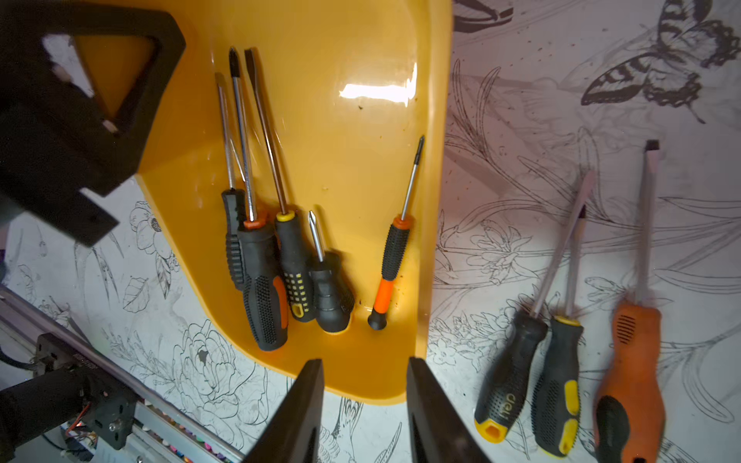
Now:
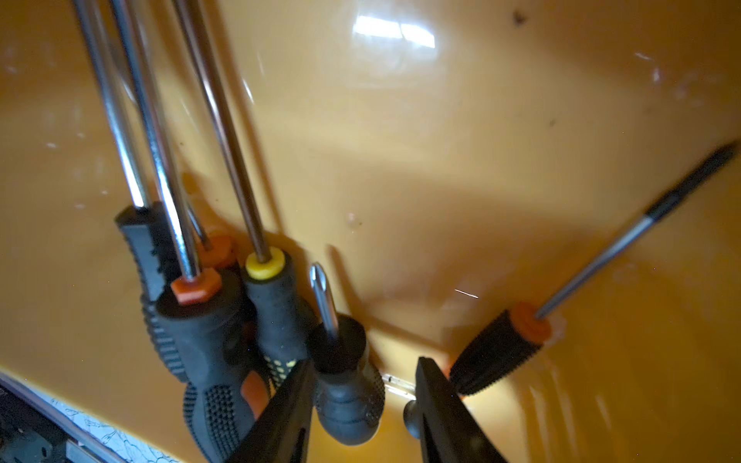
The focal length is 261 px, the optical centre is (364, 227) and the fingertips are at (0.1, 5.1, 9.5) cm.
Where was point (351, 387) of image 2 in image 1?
[331, 285]
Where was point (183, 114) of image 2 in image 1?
[253, 152]
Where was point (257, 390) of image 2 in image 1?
[280, 286]
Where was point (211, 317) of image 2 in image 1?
[261, 233]
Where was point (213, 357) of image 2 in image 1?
[260, 257]
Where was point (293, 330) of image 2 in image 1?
[299, 255]
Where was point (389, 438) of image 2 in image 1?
[358, 335]
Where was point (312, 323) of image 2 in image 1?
[309, 254]
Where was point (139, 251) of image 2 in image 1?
[229, 208]
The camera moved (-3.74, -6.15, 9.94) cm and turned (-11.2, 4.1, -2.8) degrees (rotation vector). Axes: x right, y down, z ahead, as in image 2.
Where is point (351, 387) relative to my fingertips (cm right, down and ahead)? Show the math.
In image 1: (331, 285)
Lens distortion: small
Without the rotation = (331, 285) rotated by (11.2, -4.1, 2.8) degrees = (311, 231)
Disparity in y = 231 - 387 = -156 px
Pixels from centre = 231 - 227 = 4 px
Depth = (focal length · move down - pixels from centre · move ahead) / disparity = (261 · (-6.15) - 4 · 9.94) / (-156) = (-1605.15 - 39.76) / (-156) = -1644.91 / (-156) = 10.5 cm
Right of the camera ≈ -0.5 cm
Down from the camera ≈ 6.0 cm
From the fingertips = (right, down, depth) - fingertips = (-0.5, 6.0, 10.5) - (0.1, 5.1, 9.5) = (-0.6, 0.9, 1.0) cm
Between the fingers? maybe
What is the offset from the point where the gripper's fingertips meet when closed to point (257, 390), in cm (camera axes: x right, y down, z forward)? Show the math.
In image 1: (280, 286)
Lens distortion: small
Without the rotation = (280, 286) rotated by (11.2, -4.1, 2.8) degrees = (259, 230)
Disparity in y = 230 - 390 = -160 px
Pixels from centre = 230 - 227 = 3 px
Depth = (focal length · move down - pixels from centre · move ahead) / disparity = (261 · (-6.15) - 3 · 9.94) / (-160) = (-1605.15 - 29.82) / (-160) = -1634.97 / (-160) = 10.2 cm
Right of the camera ≈ -4.2 cm
Down from the camera ≈ 6.0 cm
From the fingertips = (right, down, depth) - fingertips = (-4.2, 6.0, 10.2) - (0.1, 5.1, 9.5) = (-4.3, 0.9, 0.7) cm
Between the fingers? maybe
